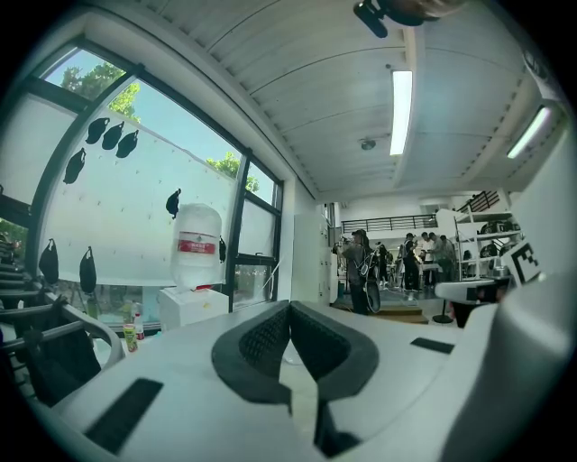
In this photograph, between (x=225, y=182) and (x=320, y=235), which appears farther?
(x=320, y=235)

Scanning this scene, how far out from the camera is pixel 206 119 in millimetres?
1204

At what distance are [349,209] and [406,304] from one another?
12.185ft

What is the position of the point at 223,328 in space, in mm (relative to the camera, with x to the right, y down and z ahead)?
(-36, 55, 64)

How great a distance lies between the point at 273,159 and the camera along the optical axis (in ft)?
6.62

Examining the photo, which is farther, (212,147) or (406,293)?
(406,293)

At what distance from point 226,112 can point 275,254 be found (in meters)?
2.10

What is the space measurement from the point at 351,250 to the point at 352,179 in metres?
1.78

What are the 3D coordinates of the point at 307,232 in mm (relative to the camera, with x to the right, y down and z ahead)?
(323, -2, 2117)

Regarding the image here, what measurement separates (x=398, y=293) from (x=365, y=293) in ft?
10.73

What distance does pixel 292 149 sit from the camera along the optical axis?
2163mm

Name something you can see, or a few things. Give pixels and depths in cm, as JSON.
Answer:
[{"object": "dispenser", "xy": [194, 305], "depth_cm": 51.4}]

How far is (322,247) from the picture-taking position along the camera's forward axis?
6.858 ft

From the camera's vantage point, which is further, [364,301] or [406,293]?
[406,293]

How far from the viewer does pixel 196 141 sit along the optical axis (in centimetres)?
116.8

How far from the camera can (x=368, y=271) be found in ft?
5.67

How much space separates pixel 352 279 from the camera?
1888mm

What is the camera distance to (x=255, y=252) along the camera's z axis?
1.85 metres
